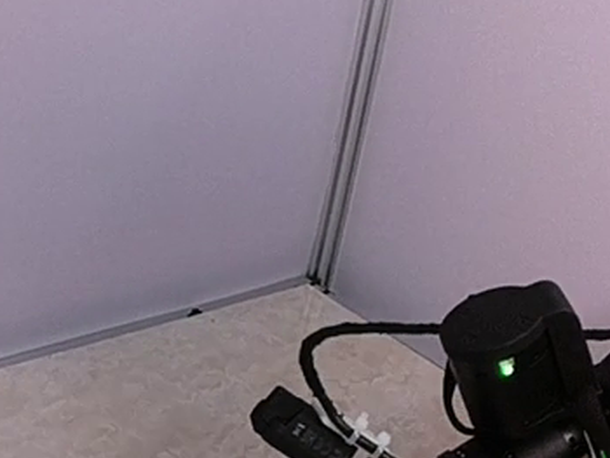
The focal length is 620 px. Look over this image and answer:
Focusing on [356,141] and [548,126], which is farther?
[356,141]

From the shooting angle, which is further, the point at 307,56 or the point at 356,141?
the point at 356,141

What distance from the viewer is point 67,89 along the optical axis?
59.0 centimetres

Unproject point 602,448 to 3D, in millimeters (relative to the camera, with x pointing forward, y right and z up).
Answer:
(282, 157, -110)

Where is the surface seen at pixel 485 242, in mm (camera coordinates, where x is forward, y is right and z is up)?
(803, 242, -16)

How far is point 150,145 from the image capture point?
0.694 metres

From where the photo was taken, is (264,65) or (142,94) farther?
(264,65)

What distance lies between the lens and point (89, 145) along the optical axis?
63.5 centimetres

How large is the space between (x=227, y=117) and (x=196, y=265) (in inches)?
8.01

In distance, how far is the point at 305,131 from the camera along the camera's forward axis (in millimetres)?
874

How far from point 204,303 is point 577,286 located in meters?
0.504

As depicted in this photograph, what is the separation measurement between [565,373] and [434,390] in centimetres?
46.8

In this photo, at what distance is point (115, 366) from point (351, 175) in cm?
46.6

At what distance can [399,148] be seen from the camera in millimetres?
880

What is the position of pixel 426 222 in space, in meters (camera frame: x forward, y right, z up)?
(0.865, 0.172, 0.011)

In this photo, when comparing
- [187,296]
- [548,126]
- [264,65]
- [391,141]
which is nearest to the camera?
[548,126]

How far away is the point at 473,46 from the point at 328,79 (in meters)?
0.211

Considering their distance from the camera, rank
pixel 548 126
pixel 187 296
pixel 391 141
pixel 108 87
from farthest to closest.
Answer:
pixel 391 141
pixel 187 296
pixel 548 126
pixel 108 87

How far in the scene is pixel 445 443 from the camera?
25.35 inches

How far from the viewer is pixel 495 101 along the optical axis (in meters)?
0.765

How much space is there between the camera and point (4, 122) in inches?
21.77

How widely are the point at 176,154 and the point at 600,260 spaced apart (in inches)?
20.82

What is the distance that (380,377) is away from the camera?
74.6cm
